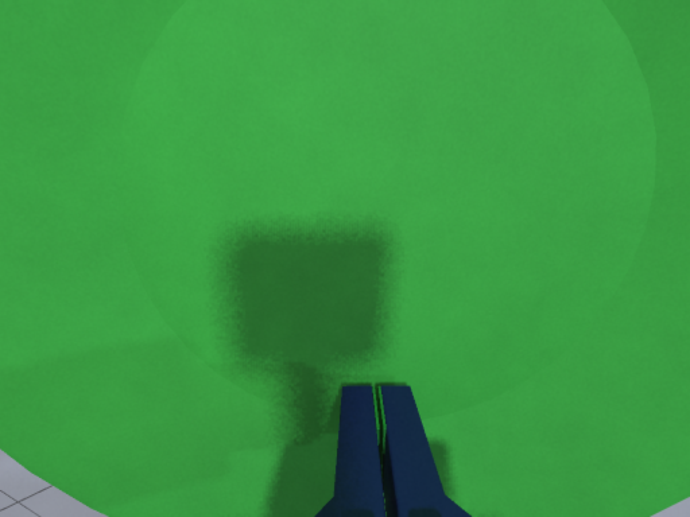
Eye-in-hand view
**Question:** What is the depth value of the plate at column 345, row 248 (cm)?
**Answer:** 10.1cm

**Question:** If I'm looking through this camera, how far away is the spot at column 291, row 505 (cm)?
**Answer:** 12.8cm

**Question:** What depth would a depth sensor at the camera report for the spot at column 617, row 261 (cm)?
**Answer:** 10.2cm

